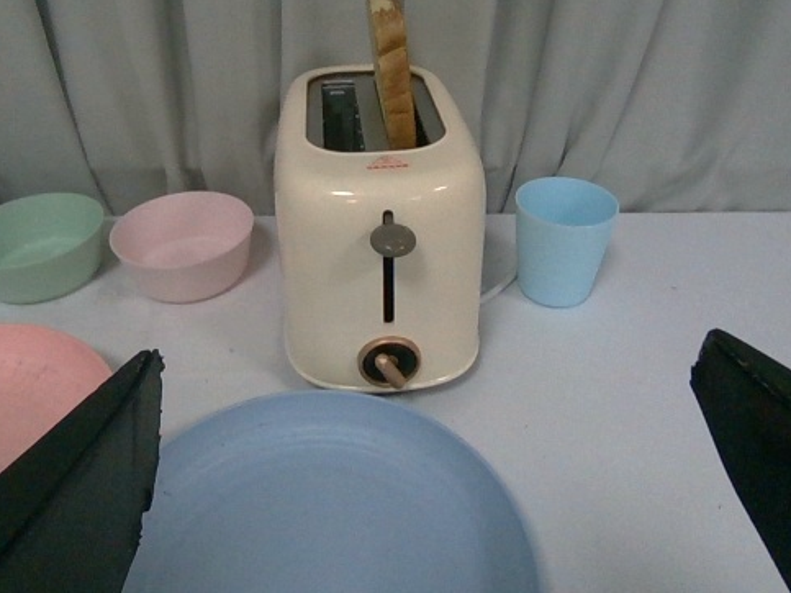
In a straight line, how far is the blue plate @ (316,495) from the fingertips, in m? Just the number. Answer: 0.302
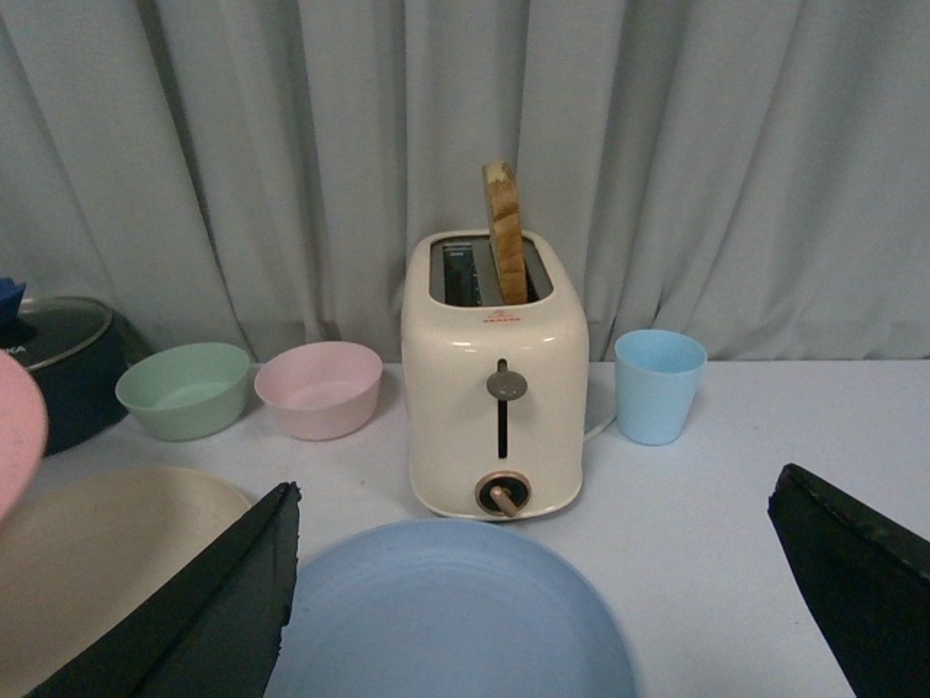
In a straight line, how far is the light blue plate @ (449,618) from the fingertips, in m? Just the number. Answer: 0.298
